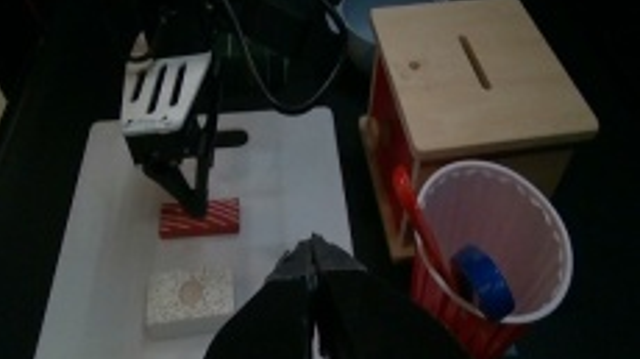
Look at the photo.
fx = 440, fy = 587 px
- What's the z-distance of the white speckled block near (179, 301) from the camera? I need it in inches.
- 14.4 inches.
